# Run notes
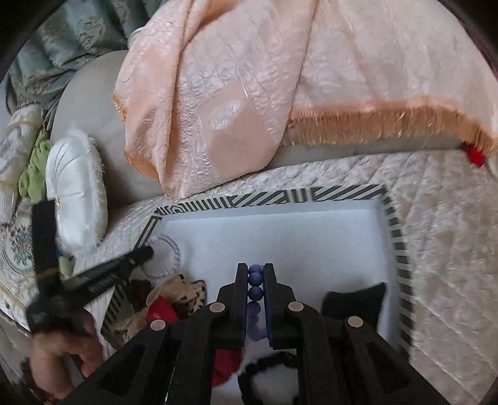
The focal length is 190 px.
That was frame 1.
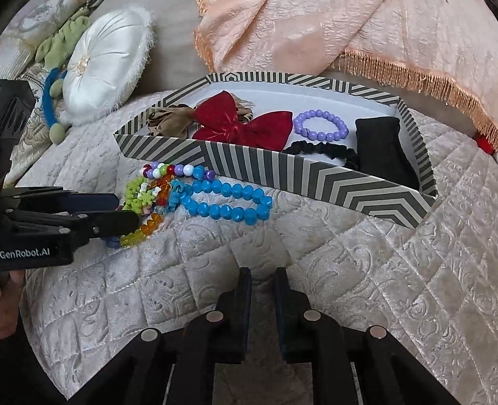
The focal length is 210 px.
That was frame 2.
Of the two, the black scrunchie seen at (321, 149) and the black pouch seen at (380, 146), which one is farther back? The black scrunchie
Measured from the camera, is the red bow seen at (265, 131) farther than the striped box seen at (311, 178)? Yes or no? Yes
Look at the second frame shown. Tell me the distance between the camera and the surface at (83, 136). 375 mm
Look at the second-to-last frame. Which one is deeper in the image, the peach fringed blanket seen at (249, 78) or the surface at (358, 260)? The peach fringed blanket seen at (249, 78)
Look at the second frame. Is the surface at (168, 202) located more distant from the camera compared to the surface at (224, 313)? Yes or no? Yes
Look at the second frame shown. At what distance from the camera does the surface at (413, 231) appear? 127 mm
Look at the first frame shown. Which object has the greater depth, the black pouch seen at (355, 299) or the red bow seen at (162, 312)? The red bow
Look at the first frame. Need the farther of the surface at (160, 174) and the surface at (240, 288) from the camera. The surface at (160, 174)
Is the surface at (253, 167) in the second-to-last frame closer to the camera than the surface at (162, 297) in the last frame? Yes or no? No
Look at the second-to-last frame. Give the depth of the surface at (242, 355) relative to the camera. 142 mm
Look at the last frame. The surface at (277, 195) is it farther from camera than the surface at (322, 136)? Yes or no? No
